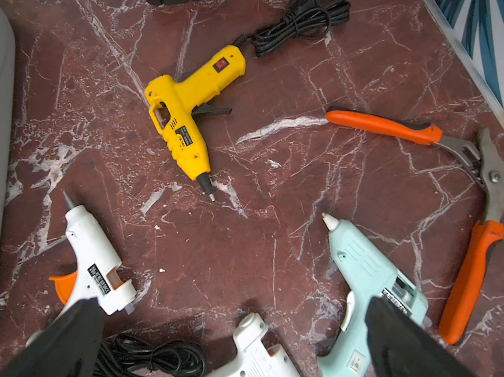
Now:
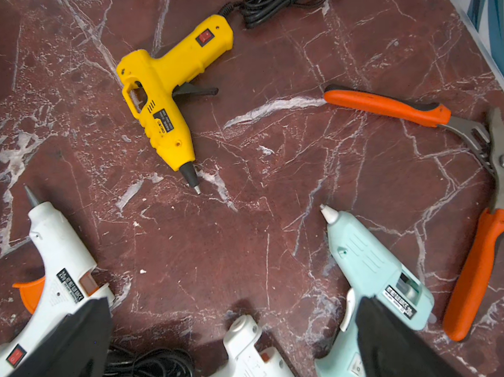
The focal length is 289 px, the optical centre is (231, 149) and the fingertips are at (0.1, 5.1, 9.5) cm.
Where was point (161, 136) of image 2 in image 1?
[181, 150]
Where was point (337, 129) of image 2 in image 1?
[338, 146]
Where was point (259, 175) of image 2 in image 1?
[267, 185]
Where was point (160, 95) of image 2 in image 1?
[181, 113]
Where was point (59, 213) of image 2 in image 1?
[91, 215]
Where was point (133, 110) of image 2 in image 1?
[158, 126]
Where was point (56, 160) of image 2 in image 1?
[90, 169]
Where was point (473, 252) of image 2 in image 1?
[466, 261]
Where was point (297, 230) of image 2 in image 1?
[302, 237]
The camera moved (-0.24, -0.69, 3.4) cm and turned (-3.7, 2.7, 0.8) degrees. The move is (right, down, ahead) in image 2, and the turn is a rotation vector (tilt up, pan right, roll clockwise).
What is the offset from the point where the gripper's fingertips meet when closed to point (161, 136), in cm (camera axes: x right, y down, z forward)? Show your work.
In image 1: (181, 150)
Lens distortion: small
Without the rotation = (181, 150) rotated by (3.7, -2.7, -0.8) degrees = (167, 132)
Disparity in x = 167 - 161 = 6 px, too small to triangulate
Depth by eye: about 25.3 cm
Right of the camera = (x - centre x) * depth / focal length = (161 - 231) * 25.3 / 289 = -6.1 cm
Down from the camera = (y - centre y) * depth / focal length = (136 - 149) * 25.3 / 289 = -1.1 cm
Offset = (right, down, depth) - fingertips = (-6.1, -1.1, 25.3) - (0.1, 5.1, 9.5) = (-6.2, -6.2, 15.8) cm
Between the fingers? no
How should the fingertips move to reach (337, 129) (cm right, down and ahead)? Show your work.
In image 1: (338, 146)
Lens distortion: small
Without the rotation = (338, 146) rotated by (3.7, -2.7, -0.8) degrees = (323, 126)
Disparity in x = 323 - 337 = -14 px
Pixels from centre = 323 - 231 = 92 px
Depth = (focal length * move right - pixels from centre * move ahead) / disparity = (289 * (-0.24) - 92 * 3.4) / (-14) = (-69.36 - 312.8) / (-14) = -382.16 / (-14) = 27.3 cm
Right of the camera: about 10.1 cm
Down from the camera: about -1.7 cm
Offset = (right, down, depth) - fingertips = (10.1, -1.7, 27.3) - (0.1, 5.1, 9.5) = (10.0, -6.8, 17.8) cm
Between the fingers? no
